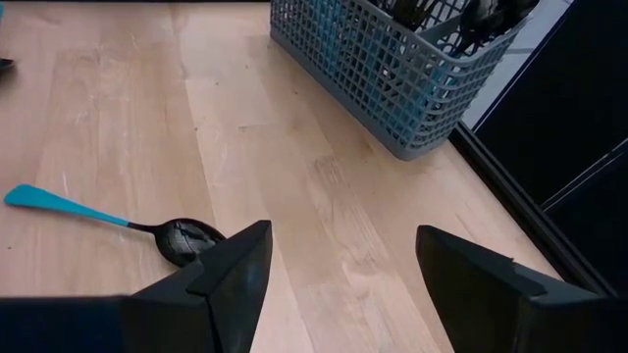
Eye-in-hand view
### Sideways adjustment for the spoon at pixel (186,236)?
About 11 centimetres left.

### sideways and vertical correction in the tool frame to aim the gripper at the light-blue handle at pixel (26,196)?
The gripper should go 25 centimetres left and 5 centimetres down.

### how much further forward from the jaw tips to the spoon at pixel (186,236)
Approximately 12 centimetres.

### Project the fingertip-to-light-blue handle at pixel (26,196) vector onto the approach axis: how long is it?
14 centimetres from the fingertips.

